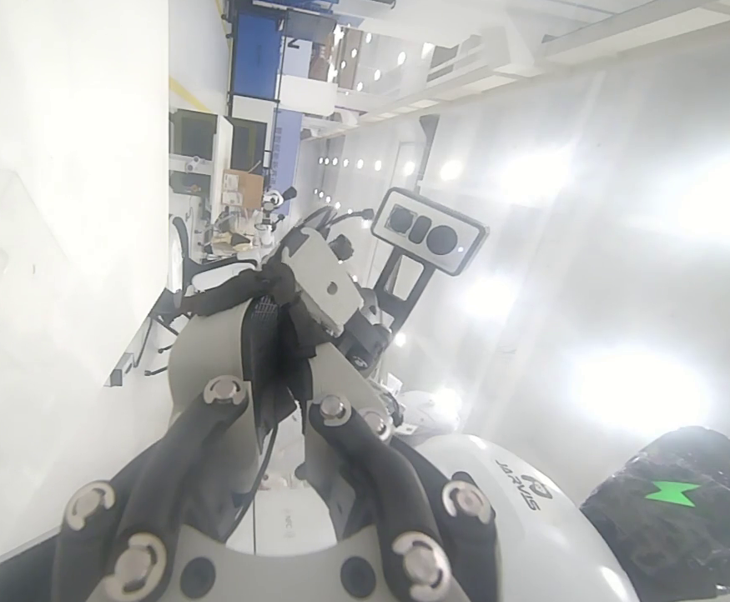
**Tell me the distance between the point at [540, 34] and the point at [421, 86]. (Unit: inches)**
Just about 63.9 in.

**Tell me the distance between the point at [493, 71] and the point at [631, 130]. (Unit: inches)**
Just about 69.1 in.

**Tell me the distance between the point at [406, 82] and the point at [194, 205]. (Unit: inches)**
Just about 177.9 in.

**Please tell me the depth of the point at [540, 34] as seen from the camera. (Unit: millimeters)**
About 5082 mm.

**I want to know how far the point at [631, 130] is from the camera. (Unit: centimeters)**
Close to 418.4 cm.

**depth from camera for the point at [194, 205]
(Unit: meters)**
Roughly 3.339 m from the viewpoint.

